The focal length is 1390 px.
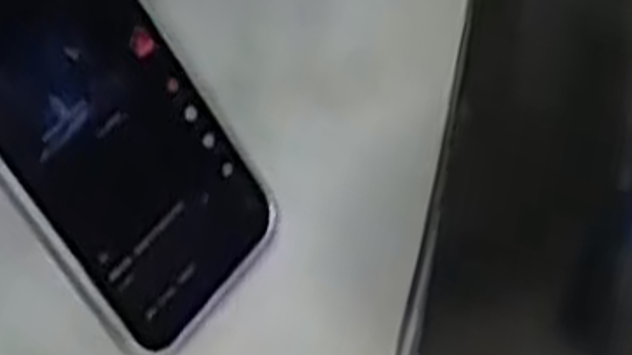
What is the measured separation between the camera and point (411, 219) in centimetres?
50.2

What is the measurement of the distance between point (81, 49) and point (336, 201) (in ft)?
0.37

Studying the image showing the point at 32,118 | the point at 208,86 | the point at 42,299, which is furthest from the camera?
the point at 208,86

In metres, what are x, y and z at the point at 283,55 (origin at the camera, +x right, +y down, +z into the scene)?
(-0.014, -0.052, 0.592)

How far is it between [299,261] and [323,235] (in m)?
0.01

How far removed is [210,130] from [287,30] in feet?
0.42

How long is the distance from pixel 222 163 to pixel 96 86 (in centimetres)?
5.6

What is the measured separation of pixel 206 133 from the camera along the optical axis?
475 mm

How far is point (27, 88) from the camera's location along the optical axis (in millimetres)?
429

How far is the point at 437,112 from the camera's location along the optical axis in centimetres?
53.0

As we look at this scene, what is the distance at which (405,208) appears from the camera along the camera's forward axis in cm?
50.6

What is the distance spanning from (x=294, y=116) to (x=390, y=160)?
0.134 feet

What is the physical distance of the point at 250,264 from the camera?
48.7cm

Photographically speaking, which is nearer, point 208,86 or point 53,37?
point 53,37

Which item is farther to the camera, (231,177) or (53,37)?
(231,177)

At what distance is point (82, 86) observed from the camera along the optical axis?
445 mm

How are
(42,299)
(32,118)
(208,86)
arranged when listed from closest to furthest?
1. (32,118)
2. (42,299)
3. (208,86)

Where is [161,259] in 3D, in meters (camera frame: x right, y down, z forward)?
(-0.051, 0.027, 0.459)

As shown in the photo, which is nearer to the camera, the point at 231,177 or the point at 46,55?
the point at 46,55

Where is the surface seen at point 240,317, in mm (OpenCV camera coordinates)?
(-26, 47, 475)

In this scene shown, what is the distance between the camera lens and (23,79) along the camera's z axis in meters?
0.43

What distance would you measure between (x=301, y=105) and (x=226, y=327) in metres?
0.10

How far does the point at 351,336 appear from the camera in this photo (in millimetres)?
469
